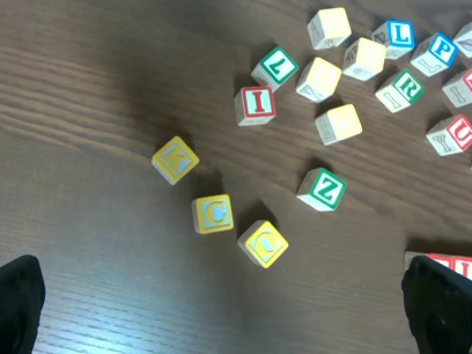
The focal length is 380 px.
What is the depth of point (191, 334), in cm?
32.9
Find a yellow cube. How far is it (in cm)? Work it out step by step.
Position in the image: (175, 161)
Opposite edges: (160, 173), (189, 147)
Size in pixels = sqrt((189 - 160)^2 + (173 - 147)^2) = 39 px
Actual size: about 3.4 cm
Distance from the camera = focal length * actual size / size in pixels = 380 * 3.4 / 39 = 33.1 cm
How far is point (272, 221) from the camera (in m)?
0.36
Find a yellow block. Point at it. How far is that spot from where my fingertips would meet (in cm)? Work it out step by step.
Where the fingertips would meet: at (216, 279), depth: about 9.5 cm
Yellow block: at (211, 208), depth: about 32.3 cm
Forward = object depth - fingertip depth = 32.3 - 9.5 = 22.8 cm
Right of the fingertips: about -0.7 cm
Down from the fingertips: about 2.0 cm
Distance = sqrt(forward^2 + right^2 + down^2) = sqrt(22.8^2 + (-0.7)^2 + 2.0^2) = 22.9 cm
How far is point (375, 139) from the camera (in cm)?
40.0
